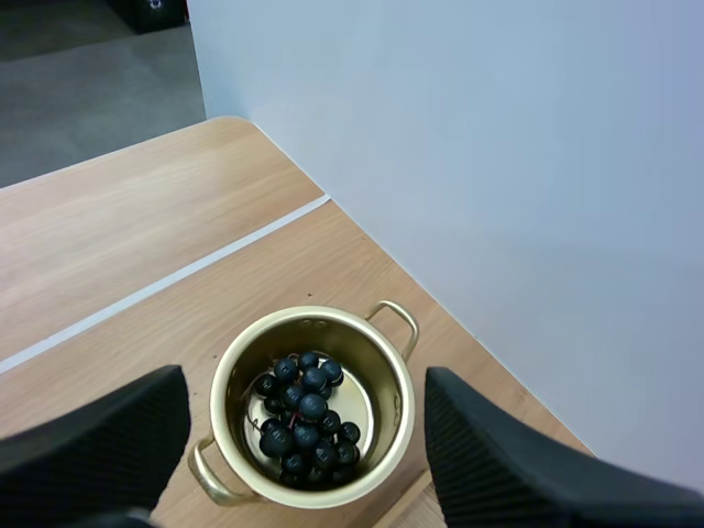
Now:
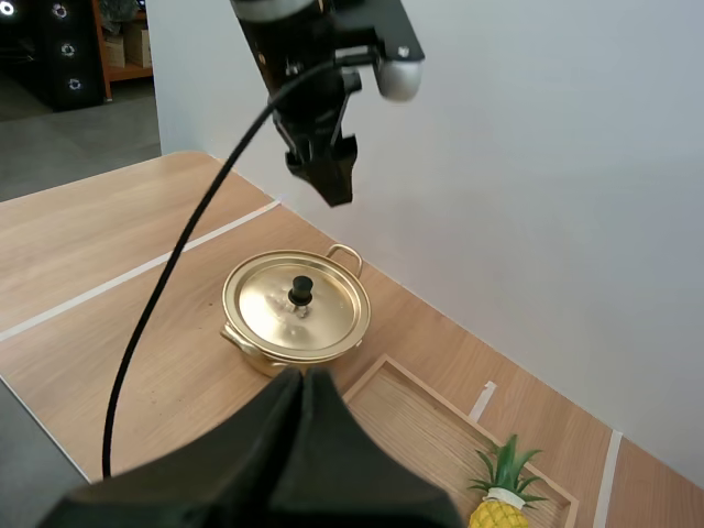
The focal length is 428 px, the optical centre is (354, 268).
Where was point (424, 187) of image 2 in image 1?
[528, 230]
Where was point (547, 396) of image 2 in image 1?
out of view
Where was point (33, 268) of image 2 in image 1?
[13, 290]
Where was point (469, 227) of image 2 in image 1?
[592, 303]
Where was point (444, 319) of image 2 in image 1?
[529, 399]
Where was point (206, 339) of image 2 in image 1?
[201, 411]
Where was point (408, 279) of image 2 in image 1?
[486, 335]
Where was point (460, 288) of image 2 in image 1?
[559, 371]
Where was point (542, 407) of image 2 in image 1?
out of view
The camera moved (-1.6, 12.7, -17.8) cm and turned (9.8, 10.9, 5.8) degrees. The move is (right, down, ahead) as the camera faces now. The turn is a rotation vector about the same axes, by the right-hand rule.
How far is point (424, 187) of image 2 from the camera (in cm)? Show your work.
In image 1: (528, 230)
Lens distortion: small
With the camera's turn undone = (528, 230) rotated by (-9.8, -10.9, -5.8) degrees = (438, 291)
Parallax in y = 291 - 187 = 104 px
Pixels from centre = 291 - 268 = 23 px
Depth = (focal length * move down - pixels from centre * move ahead) / parallax = (428 * 12.7 - 23 * (-17.8)) / 104 = (5435.6 - (-409.4)) / 104 = 5845 / 104 = 56.2 cm
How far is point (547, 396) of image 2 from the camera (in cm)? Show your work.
In image 1: out of view, so can't triangulate
Depth ≈ 57.0 cm
